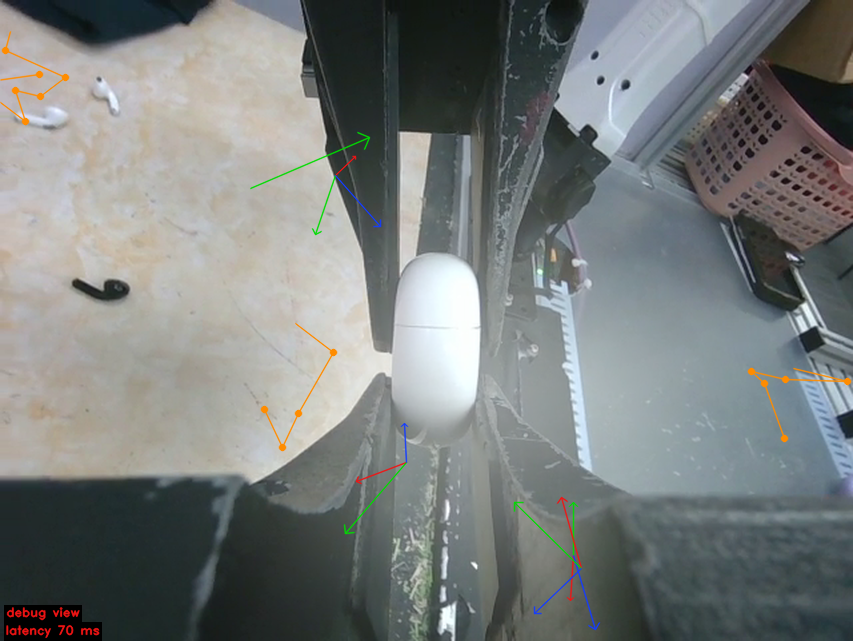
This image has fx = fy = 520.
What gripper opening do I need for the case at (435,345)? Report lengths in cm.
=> 2.1 cm
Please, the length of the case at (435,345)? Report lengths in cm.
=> 4.6 cm
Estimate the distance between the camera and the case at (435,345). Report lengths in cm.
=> 11.6 cm
